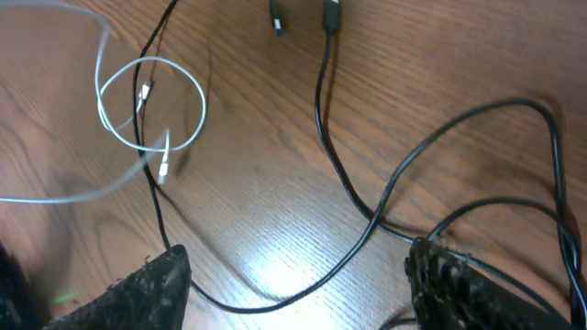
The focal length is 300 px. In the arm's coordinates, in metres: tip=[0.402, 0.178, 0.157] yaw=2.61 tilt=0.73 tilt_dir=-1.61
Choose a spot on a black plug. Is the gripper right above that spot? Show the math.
Black plug: pixel (333, 21)
Going straight down, the gripper lands at: (369, 244)
Offset right in the picture: about -0.021 m
Offset up in the picture: about 0.202 m
Picture right, in the arm's axes = (cos(yaw), sin(yaw)) = (cos(2.61), sin(2.61)) = (-0.862, 0.507)
Picture up, in the arm's axes = (-sin(yaw), cos(yaw)) = (-0.507, -0.862)
Move = offset right * picture right + offset up * picture up = -0.021 * (-0.862, 0.507) + 0.202 * (-0.507, -0.862) = (-0.084, -0.185) m
Target = tip + move = (0.402, 0.178) + (-0.084, -0.185) = (0.318, -0.007) m
Length of the move = sqrt((-0.084)^2 + (-0.185)^2) = 0.203 m
Lined up (within 0.02 m)? 0.203 >= 0.02, so no
